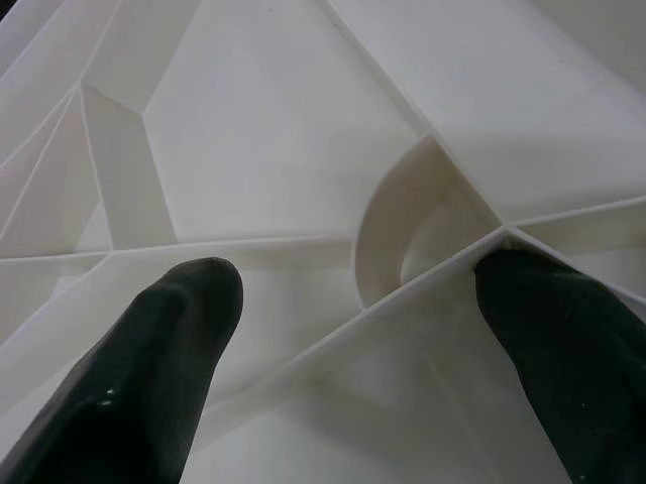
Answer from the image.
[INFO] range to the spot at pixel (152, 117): 21.2 cm
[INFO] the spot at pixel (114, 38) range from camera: 22.7 cm
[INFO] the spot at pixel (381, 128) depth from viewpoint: 13.4 cm
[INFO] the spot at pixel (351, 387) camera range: 11.4 cm
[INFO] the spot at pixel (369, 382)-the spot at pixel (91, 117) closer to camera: The spot at pixel (369, 382)
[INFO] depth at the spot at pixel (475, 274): 8.8 cm
